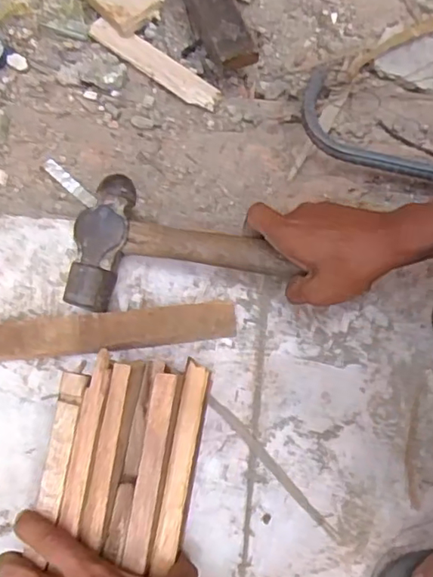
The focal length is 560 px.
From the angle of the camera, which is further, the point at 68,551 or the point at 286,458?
the point at 286,458

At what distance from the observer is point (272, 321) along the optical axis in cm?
50.1

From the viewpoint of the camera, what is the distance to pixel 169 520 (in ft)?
1.438

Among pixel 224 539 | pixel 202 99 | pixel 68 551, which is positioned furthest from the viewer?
pixel 202 99

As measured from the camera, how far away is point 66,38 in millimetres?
631

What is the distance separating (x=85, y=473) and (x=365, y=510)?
0.775ft

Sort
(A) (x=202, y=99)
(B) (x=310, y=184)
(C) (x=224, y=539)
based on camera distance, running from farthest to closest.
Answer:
(A) (x=202, y=99) > (B) (x=310, y=184) > (C) (x=224, y=539)

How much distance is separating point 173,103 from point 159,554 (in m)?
0.434

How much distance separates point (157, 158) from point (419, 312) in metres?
0.295

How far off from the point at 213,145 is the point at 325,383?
262mm

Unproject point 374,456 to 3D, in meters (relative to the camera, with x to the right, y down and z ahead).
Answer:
(0.139, 0.147, 0.472)

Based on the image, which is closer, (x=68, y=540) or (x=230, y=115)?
(x=68, y=540)

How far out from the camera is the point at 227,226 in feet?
1.736

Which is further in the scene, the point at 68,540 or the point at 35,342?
the point at 35,342

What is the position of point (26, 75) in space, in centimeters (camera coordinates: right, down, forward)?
(-19.6, -22.1, 61.6)

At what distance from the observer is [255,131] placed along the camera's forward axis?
586 millimetres

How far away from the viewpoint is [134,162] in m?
0.570

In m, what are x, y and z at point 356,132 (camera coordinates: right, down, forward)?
(0.145, -0.159, 0.574)

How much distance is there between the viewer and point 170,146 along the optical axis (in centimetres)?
57.8

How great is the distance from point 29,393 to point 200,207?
0.230 meters

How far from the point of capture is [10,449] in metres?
0.492

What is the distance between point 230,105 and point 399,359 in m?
0.315

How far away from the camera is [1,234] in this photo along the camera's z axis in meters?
0.531
